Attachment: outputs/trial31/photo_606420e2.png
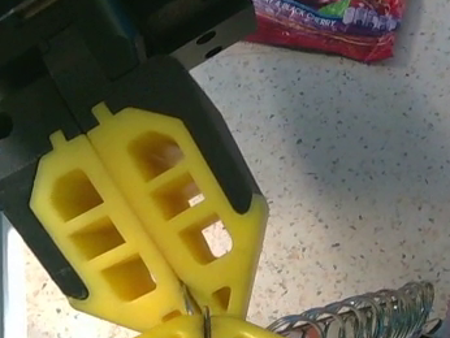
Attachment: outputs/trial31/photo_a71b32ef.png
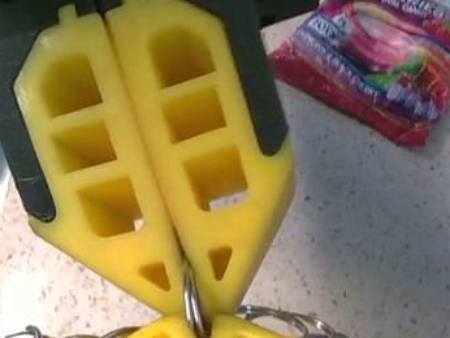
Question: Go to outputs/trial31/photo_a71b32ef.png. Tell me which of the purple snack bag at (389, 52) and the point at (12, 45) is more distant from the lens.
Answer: the purple snack bag at (389, 52)

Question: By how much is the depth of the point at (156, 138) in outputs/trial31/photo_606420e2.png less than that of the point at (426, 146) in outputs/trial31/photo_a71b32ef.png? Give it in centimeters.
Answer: 22.9 centimetres

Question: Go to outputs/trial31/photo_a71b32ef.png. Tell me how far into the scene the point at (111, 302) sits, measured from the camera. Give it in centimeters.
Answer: approximately 27.9 centimetres

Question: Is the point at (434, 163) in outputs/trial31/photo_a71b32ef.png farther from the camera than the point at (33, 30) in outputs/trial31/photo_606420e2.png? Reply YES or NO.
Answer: YES

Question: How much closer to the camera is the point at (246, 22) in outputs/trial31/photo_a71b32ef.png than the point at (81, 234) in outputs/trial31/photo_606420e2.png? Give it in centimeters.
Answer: 2.7 centimetres

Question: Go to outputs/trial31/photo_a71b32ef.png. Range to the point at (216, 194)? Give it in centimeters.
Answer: approximately 10.5 centimetres

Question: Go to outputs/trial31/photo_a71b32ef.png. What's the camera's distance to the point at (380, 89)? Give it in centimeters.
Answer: approximately 34.6 centimetres

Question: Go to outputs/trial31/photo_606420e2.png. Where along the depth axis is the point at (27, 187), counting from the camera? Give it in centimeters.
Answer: approximately 11.5 centimetres

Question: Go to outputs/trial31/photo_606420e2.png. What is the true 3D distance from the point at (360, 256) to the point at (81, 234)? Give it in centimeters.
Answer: approximately 19.9 centimetres

